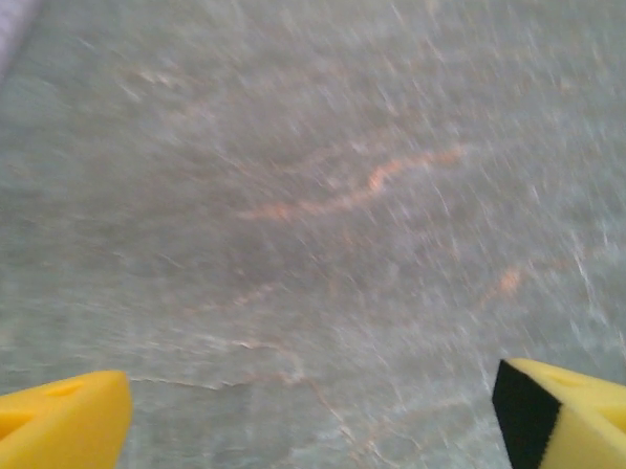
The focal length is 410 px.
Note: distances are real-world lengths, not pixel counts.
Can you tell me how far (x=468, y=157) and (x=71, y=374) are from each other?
0.294 meters

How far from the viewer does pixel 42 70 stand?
0.885ft

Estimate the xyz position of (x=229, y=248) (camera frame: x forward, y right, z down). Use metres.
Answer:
(0.250, -0.051, 0.009)

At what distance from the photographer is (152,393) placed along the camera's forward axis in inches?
8.38

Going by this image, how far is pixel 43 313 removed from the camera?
0.710 ft

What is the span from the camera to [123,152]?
260 millimetres

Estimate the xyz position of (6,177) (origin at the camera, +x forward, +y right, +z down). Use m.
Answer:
(0.239, -0.182, -0.034)

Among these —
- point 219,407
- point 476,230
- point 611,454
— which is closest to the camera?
point 611,454

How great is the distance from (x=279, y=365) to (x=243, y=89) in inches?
7.60

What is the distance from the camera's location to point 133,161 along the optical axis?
25.9cm

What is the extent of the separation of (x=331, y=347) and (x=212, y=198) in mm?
117

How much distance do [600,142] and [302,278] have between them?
0.286 m

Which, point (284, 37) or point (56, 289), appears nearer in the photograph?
point (56, 289)

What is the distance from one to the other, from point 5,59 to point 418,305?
12.30 inches

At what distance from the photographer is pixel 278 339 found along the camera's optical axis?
9.29 inches

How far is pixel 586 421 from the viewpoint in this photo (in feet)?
0.223

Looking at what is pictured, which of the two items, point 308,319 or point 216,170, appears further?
point 216,170

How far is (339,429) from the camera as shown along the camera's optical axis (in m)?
0.224

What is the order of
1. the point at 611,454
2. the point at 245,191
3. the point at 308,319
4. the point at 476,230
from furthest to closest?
the point at 476,230
the point at 245,191
the point at 308,319
the point at 611,454

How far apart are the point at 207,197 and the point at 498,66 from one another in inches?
10.97

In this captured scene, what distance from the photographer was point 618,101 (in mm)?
373

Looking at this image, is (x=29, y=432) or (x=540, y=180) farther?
(x=540, y=180)

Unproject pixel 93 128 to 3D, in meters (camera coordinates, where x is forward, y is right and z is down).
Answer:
(0.262, -0.142, -0.069)
